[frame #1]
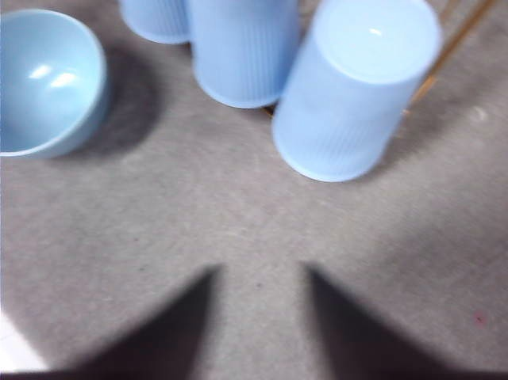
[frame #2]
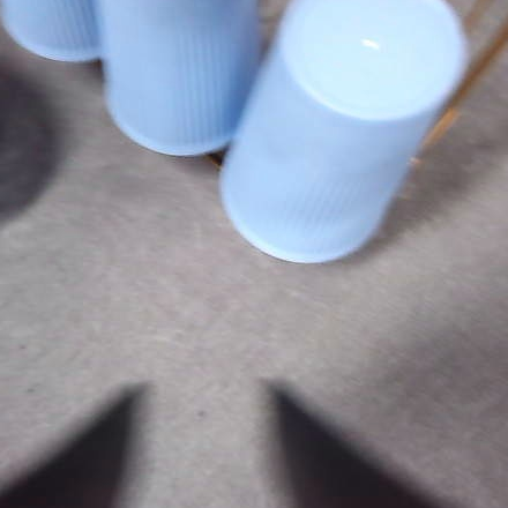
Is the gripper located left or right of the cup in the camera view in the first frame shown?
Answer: Left
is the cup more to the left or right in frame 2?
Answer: Right
